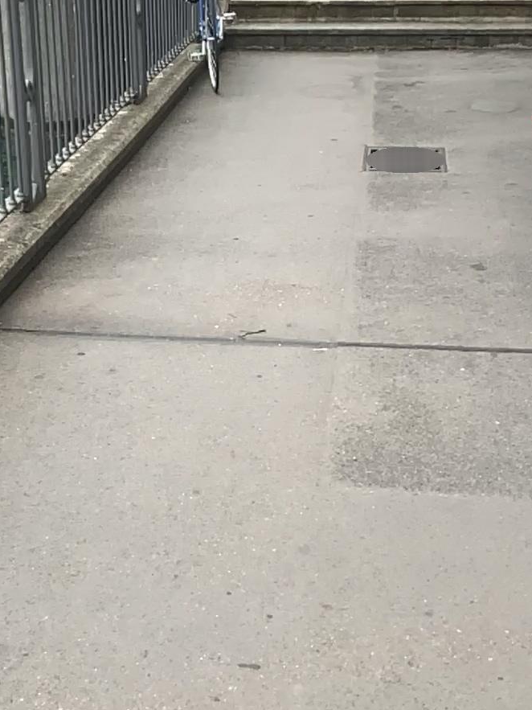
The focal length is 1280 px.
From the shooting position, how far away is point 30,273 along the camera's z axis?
4.75m

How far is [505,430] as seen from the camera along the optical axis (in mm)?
3571

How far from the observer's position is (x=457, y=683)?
98.8 inches

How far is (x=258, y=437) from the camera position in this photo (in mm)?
3517

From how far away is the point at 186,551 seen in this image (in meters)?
2.95

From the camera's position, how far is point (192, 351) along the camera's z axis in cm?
407

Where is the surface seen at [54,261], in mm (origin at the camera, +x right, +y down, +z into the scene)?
(-806, -354, 4847)

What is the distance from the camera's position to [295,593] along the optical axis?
9.18ft

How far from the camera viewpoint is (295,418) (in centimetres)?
363

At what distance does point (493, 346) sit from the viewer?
13.6 feet
